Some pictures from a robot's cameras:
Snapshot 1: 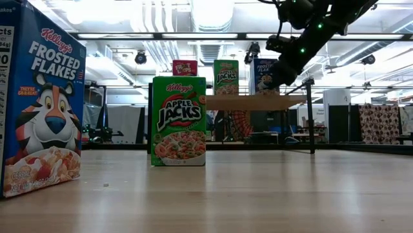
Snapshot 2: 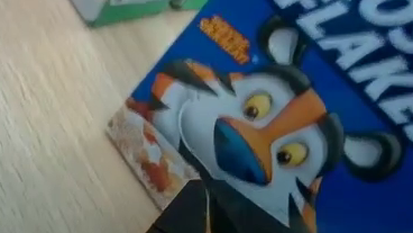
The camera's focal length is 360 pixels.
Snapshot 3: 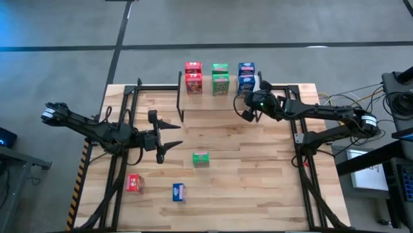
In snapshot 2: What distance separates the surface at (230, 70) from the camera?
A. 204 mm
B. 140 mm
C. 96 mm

C.

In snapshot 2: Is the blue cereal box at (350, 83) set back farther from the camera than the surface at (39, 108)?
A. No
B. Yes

A.

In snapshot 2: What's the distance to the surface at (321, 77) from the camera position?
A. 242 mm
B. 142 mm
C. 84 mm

C.

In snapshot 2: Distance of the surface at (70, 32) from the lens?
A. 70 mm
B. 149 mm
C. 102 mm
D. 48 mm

B.

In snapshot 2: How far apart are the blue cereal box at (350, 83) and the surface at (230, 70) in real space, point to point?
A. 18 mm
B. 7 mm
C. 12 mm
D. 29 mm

D.

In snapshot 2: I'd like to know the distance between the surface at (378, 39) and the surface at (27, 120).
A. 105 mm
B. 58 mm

A.

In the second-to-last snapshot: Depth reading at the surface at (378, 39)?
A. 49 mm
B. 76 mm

B.

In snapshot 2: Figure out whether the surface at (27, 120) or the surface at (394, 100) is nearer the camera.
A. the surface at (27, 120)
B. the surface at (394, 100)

B.

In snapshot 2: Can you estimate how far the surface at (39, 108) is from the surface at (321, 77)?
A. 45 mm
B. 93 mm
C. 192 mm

B.

